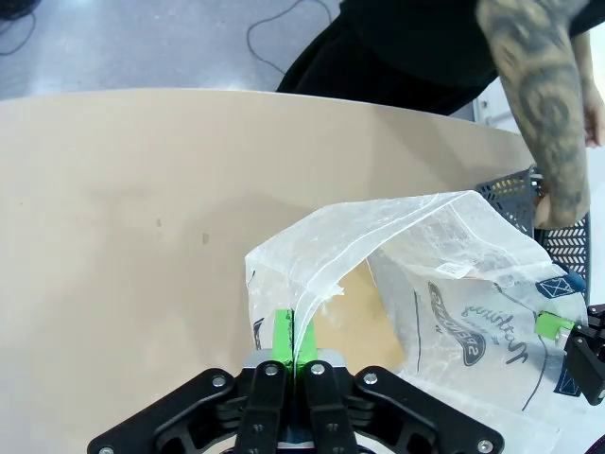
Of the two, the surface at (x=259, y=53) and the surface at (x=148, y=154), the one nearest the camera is the surface at (x=148, y=154).
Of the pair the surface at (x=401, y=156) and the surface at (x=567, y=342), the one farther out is the surface at (x=401, y=156).
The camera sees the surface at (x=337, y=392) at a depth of 9.4 cm.
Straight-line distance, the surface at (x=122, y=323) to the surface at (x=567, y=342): 44.9 cm.
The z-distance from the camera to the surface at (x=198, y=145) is 40.5 cm.
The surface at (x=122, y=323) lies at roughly 36.6 cm from the camera.
